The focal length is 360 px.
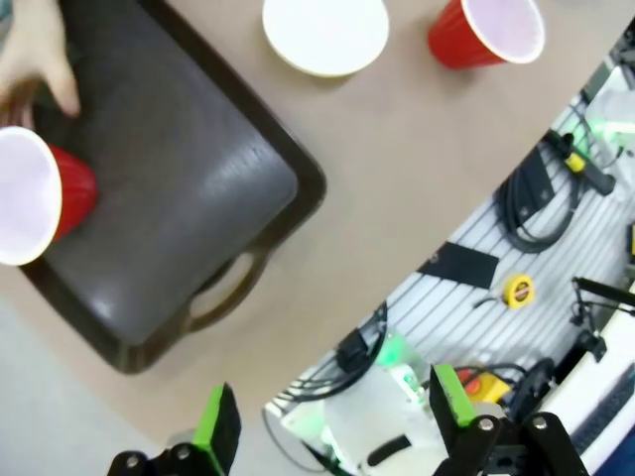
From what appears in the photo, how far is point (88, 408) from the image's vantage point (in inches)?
33.81

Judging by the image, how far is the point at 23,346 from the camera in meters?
0.781

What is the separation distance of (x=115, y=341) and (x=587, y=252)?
87.2 centimetres

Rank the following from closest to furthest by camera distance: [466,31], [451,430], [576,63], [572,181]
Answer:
[451,430], [466,31], [576,63], [572,181]

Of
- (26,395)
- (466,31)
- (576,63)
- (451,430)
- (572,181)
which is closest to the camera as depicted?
(451,430)

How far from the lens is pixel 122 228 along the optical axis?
0.973 ft

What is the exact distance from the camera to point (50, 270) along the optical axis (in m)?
0.287

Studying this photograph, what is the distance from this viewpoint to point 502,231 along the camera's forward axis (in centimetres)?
56.4

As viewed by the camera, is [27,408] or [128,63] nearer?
[128,63]

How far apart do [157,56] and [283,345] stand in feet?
0.992

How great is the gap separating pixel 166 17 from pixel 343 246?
0.899ft

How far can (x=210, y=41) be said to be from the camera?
28.5cm

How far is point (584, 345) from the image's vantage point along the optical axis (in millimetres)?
653

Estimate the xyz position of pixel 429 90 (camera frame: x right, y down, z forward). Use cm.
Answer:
(12.1, -15.7, 32.9)

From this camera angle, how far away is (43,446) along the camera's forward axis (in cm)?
83.0

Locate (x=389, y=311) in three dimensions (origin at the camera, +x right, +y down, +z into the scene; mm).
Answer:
(124, 104, 548)

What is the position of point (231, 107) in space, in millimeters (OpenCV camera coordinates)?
(-69, -122, 298)

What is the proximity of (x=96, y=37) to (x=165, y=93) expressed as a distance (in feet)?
0.319

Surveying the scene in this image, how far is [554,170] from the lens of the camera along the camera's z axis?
1.829 ft

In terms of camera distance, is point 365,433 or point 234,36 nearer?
point 234,36

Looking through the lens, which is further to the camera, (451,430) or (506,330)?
(506,330)

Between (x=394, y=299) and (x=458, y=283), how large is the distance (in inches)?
4.72

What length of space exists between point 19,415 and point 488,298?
1354 millimetres
